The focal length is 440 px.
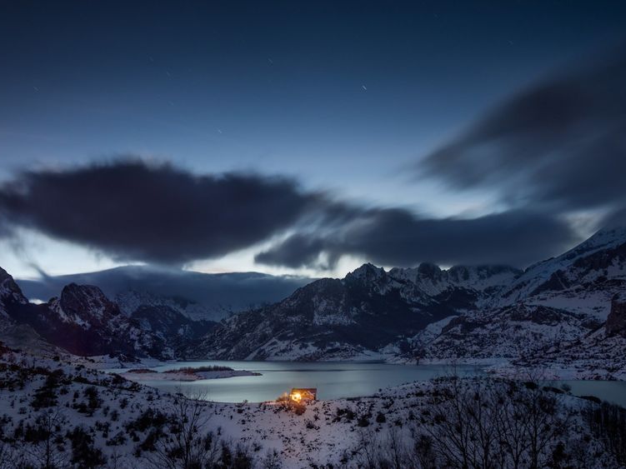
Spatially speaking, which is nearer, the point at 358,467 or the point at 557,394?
the point at 358,467

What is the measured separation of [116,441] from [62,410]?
5.96 metres

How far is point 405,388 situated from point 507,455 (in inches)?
1087

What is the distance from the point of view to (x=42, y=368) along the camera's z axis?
47572 mm

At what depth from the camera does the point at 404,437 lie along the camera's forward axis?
41701 millimetres

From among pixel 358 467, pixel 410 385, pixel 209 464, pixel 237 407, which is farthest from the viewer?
pixel 410 385

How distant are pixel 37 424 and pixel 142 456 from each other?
323 inches

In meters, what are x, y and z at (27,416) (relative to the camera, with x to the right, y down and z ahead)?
(-22.02, 14.05, 33.49)

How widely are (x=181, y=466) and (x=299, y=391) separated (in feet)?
95.9

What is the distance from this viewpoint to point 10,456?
83.1 ft

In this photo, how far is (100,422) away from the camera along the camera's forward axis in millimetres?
37324

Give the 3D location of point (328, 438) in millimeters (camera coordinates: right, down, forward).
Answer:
(1465, 20245, 43793)

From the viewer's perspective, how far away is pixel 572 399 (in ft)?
159

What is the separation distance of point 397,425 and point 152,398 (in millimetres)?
25930

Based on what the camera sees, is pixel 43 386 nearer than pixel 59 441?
No

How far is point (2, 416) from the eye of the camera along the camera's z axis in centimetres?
3194

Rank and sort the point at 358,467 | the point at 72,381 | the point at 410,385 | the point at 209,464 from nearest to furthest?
1. the point at 209,464
2. the point at 358,467
3. the point at 72,381
4. the point at 410,385

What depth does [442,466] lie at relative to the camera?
100 feet

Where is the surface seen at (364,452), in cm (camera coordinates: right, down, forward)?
(458, 1944, 3939)

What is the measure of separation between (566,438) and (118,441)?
125ft

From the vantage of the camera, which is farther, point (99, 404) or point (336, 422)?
point (336, 422)

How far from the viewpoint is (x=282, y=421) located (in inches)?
1934

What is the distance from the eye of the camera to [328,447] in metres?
41.4
